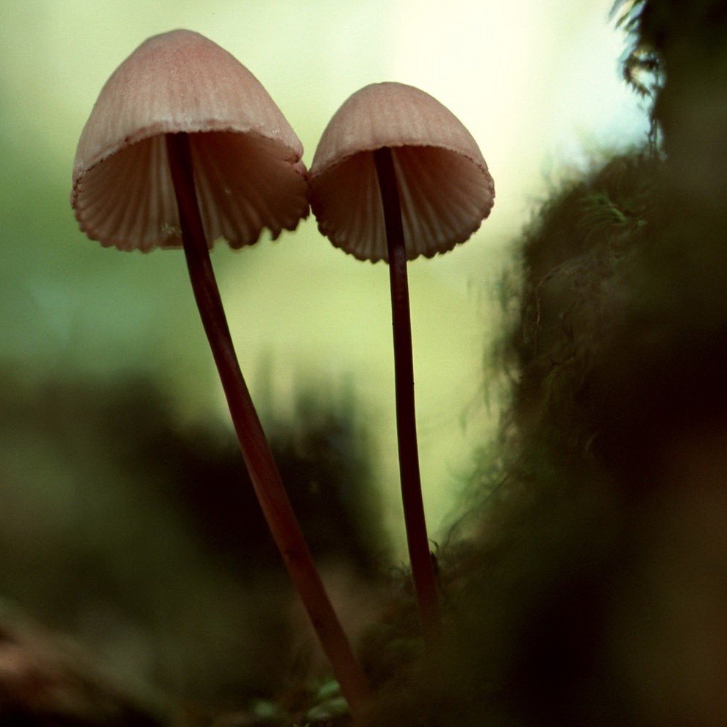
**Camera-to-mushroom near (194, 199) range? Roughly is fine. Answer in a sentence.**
The camera depth at the mushroom near (194, 199) is 10 centimetres.

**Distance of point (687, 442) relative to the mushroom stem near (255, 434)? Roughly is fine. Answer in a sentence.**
The Euclidean distance from the mushroom stem near (255, 434) to point (687, 442) measures 5 centimetres.

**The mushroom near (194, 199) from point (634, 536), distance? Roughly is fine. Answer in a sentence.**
The vector from the mushroom near (194, 199) to point (634, 536) has a length of 6 centimetres.

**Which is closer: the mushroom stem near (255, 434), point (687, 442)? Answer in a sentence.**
Out of the mushroom stem near (255, 434) and point (687, 442), closest to the camera is point (687, 442).

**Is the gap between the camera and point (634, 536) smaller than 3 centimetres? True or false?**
False

